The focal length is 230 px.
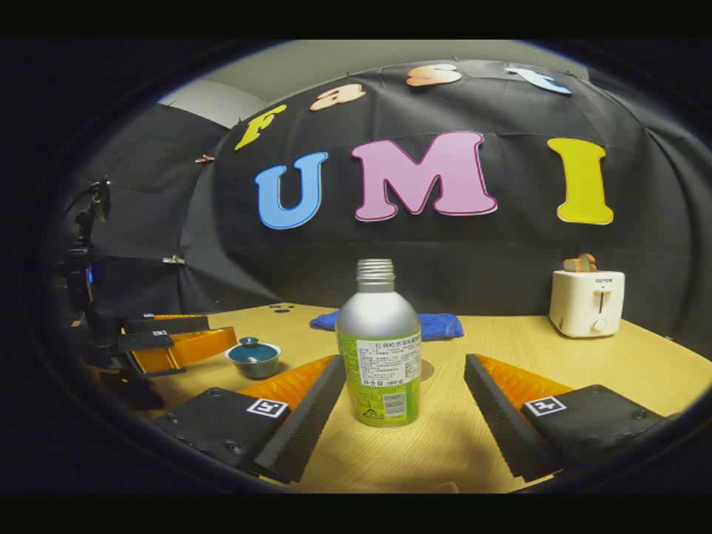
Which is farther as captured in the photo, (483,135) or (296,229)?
(296,229)

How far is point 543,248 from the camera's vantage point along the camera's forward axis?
0.384 meters

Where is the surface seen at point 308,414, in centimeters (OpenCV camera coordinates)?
(-2.7, 7.5, 7.9)

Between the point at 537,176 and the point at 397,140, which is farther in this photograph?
the point at 397,140

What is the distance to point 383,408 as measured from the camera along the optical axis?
0.153 metres

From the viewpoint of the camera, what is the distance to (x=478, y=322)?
1.469 feet

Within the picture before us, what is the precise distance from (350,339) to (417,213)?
1.440 ft

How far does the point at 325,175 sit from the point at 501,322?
2.150 feet

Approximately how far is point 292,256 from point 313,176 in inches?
11.68

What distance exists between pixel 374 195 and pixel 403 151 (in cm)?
16.0

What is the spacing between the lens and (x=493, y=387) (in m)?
0.080

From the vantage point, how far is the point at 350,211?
1.961 ft

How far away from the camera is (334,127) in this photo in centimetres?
58.6

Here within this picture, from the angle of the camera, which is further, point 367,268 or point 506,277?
point 506,277

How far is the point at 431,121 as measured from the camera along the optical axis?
1.495 ft

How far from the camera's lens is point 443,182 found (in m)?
0.473

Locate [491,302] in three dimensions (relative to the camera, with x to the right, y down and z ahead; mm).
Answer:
(326, 97, 469)

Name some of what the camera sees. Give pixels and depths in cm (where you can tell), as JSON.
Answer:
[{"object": "water bottle", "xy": [378, 348]}, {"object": "toaster", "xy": [587, 301], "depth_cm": 21.6}]
